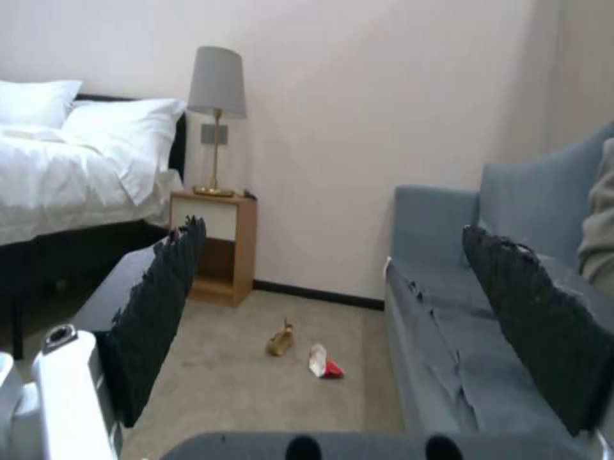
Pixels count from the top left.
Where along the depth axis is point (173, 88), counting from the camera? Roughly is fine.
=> 2.0 metres
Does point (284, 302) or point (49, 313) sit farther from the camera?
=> Point (284, 302)
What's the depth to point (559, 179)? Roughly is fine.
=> 1.1 metres
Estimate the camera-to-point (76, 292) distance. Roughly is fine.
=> 1.5 metres
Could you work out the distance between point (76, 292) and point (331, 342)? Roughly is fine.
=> 1.3 metres
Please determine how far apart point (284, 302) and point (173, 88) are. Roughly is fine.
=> 1.3 metres
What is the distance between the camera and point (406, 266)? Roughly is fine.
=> 1.3 metres
